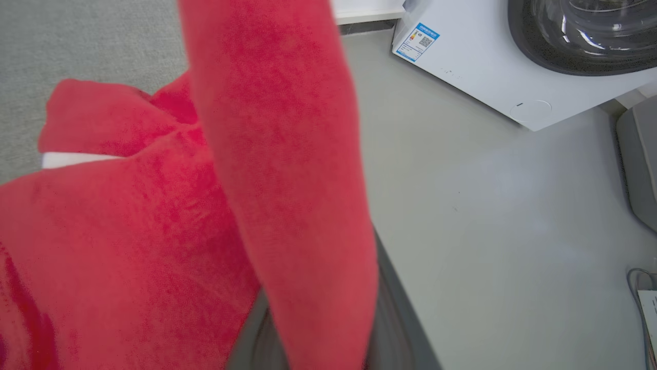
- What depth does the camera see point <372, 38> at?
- 77.1cm
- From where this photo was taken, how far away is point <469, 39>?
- 63.9cm
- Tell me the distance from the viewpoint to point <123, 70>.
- 15.9cm
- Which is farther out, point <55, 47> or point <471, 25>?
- point <471, 25>
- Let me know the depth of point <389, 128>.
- 67.4cm
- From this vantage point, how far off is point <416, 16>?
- 64.9cm
